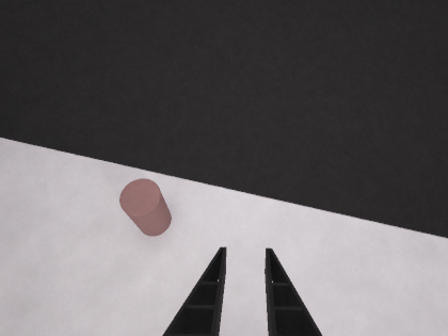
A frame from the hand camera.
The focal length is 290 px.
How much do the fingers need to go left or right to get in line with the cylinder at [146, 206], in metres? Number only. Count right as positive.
-0.096
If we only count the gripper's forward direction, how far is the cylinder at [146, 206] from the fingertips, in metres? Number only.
0.116
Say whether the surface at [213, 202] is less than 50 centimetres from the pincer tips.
yes
